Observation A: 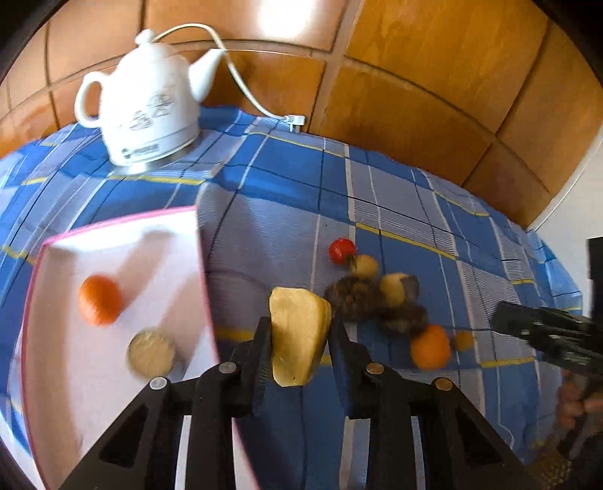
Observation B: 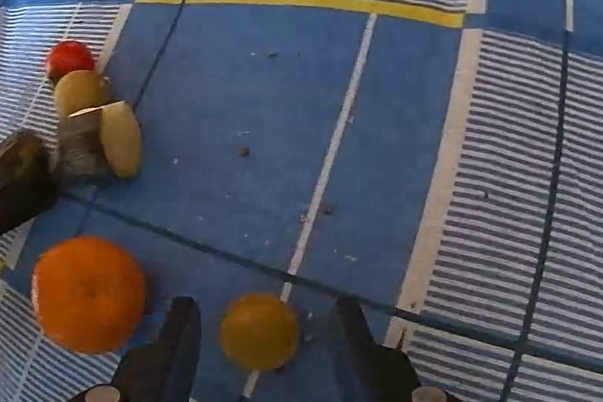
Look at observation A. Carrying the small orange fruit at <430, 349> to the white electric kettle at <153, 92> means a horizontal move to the left in the frame.
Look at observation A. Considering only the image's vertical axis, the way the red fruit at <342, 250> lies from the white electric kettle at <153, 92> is down.
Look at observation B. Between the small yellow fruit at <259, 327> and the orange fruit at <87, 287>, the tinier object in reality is the small yellow fruit.
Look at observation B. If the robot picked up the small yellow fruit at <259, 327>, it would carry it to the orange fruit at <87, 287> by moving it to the left in the frame.
